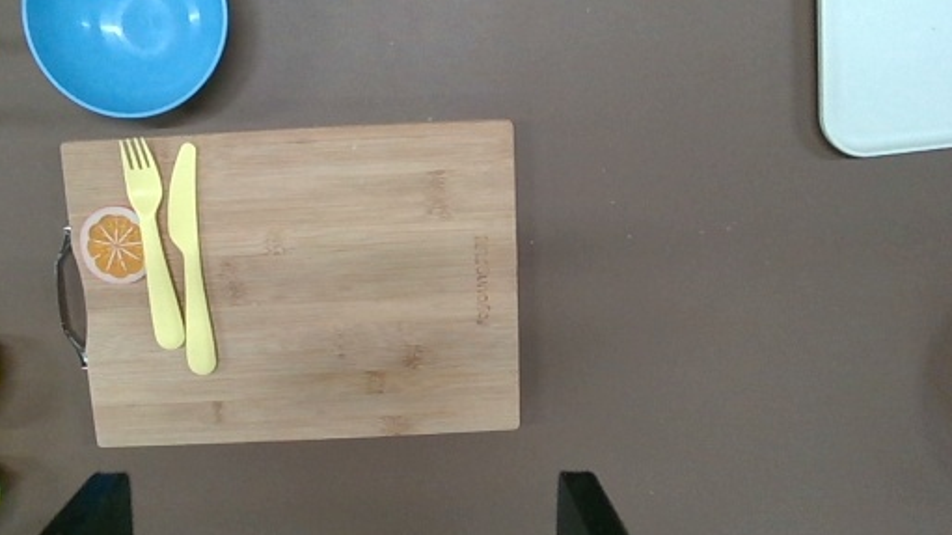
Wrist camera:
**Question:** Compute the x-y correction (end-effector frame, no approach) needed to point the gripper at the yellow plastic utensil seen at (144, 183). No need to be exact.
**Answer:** Left by 0.17 m; up by 0.05 m

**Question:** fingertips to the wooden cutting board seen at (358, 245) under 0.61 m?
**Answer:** Yes

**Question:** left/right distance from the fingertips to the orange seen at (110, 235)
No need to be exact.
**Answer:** Left by 0.20 m

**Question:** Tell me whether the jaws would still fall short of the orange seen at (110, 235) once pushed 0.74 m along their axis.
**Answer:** No

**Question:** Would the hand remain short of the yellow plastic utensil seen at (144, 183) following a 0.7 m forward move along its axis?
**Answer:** No

